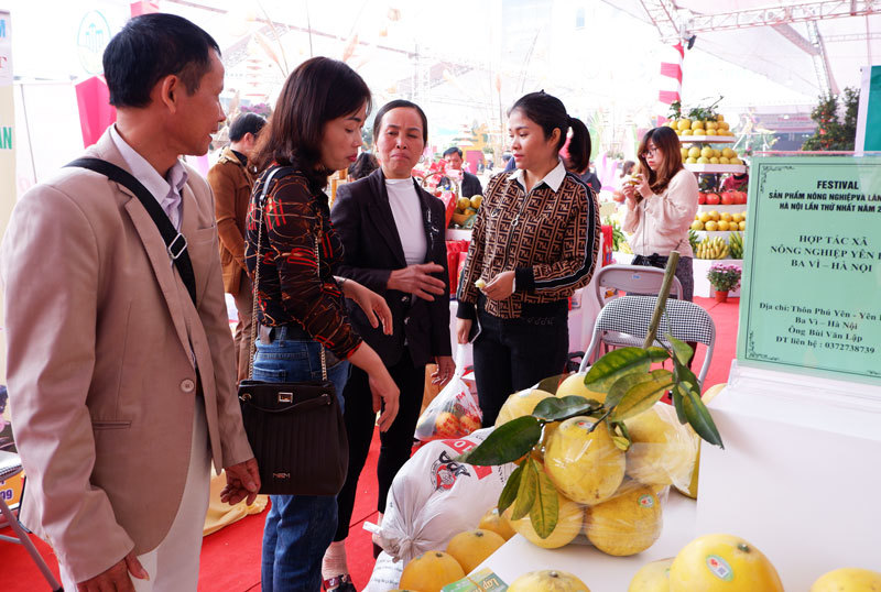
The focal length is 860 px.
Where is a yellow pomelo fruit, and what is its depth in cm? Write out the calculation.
Pixel: (722, 567)
Opposite edges: (672, 565), (776, 571)
Size in pixels = √((776 − 672)² + (571 − 565)²) = 104 px
Actual size ≈ 12.5 cm
Distance from the camera = focal length × actual size ÷ size in pixels = 860 × 12.5 ÷ 104 = 103.4 cm
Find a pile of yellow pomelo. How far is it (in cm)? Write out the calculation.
Pixel: (606, 473)
Opposite edges: (496, 425), (687, 486)
Size in pixels = √((687 − 496)² + (486 − 425)²) = 201 px
Actual size ≈ 28.6 cm
Distance from the camera = focal length × actual size ÷ size in pixels = 860 × 28.6 ÷ 201 = 122.4 cm
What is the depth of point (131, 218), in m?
1.435
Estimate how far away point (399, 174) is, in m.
2.779
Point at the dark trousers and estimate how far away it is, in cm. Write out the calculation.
Pixel: (389, 440)
Opposite edges: (340, 539), (404, 350)
Size in pixels = √((404 − 340)² + (539 − 350)²) = 200 px
Actual size ≈ 64.3 cm
Distance from the camera = focal length × actual size ÷ size in pixels = 860 × 64.3 ÷ 200 = 276.5 cm
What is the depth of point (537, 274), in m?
2.620
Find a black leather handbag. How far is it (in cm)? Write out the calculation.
Pixel: (292, 418)
Opposite edges: (270, 172), (307, 493)
Size in pixels = √((307 − 270)² + (493 − 172)²) = 323 px
Actual size ≈ 67.8 cm
Distance from the camera = focal length × actual size ÷ size in pixels = 860 × 67.8 ÷ 323 = 180.5 cm
